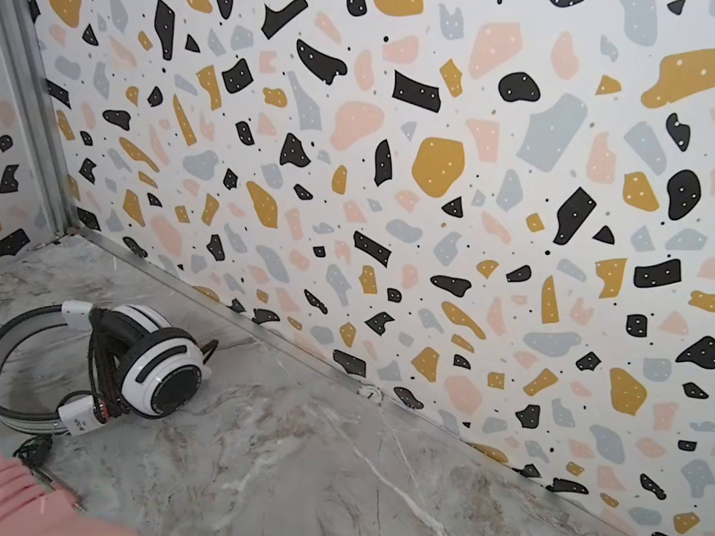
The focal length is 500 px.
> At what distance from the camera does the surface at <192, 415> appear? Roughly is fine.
around 0.64 m
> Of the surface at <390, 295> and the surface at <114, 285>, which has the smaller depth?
the surface at <390, 295>
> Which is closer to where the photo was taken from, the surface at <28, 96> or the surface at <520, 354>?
the surface at <520, 354>
